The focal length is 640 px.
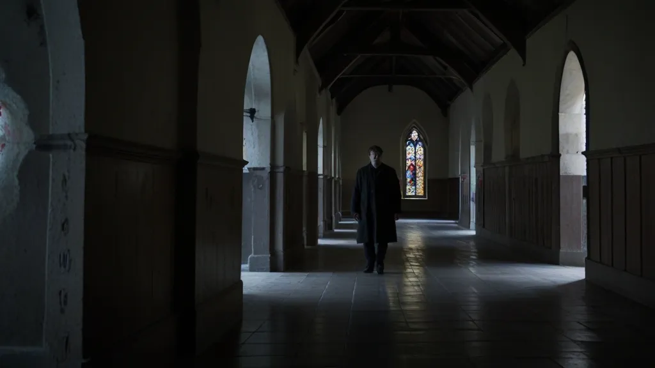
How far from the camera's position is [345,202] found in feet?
80.0

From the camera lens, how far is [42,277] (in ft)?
9.28

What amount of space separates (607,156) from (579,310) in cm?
221

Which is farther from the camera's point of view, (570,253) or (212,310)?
(570,253)

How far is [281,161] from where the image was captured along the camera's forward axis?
28.0 ft

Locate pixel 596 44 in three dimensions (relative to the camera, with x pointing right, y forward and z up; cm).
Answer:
(315, 750, 164)

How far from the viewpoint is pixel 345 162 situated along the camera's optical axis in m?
24.1

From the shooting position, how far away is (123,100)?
312 cm

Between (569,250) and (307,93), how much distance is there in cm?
585

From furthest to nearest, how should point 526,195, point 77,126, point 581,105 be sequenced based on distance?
1. point 526,195
2. point 581,105
3. point 77,126

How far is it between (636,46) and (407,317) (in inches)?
143

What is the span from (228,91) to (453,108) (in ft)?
58.3

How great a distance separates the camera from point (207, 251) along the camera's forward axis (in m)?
4.43

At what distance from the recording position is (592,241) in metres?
7.68

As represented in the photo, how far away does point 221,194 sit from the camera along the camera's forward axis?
4.82 m

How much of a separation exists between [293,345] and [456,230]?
13.1m

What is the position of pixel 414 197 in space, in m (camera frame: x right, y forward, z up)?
(3.35, 24.73, -0.53)

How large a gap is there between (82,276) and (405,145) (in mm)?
22211

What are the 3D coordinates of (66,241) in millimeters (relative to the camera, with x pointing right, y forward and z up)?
(-1119, 2750, -249)

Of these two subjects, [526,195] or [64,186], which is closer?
[64,186]

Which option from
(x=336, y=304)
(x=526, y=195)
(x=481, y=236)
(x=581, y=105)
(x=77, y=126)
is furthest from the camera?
(x=481, y=236)

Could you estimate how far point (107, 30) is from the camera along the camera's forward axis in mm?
2953

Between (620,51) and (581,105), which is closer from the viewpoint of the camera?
(620,51)
